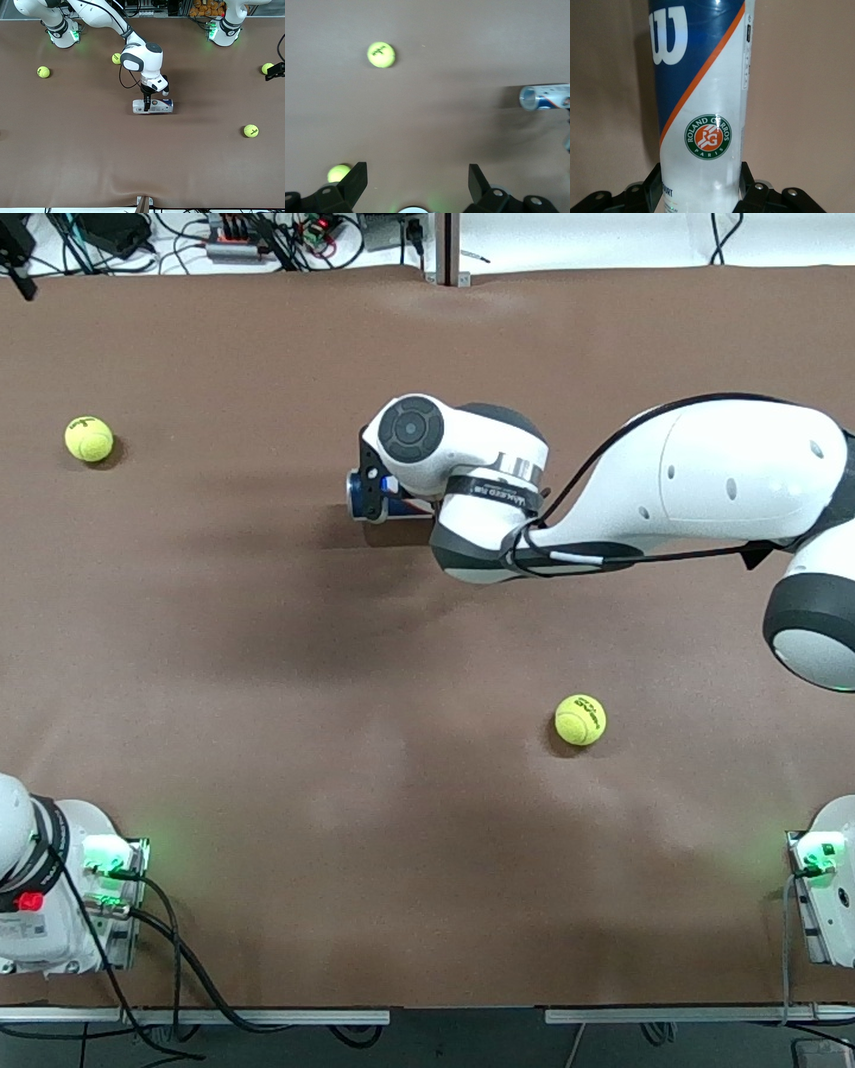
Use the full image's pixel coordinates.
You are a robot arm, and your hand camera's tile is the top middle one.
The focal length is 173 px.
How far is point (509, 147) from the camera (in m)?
0.632
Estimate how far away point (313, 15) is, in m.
0.463
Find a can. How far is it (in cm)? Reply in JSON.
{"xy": [545, 97], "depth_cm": 50.4}
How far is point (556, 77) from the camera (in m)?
0.573
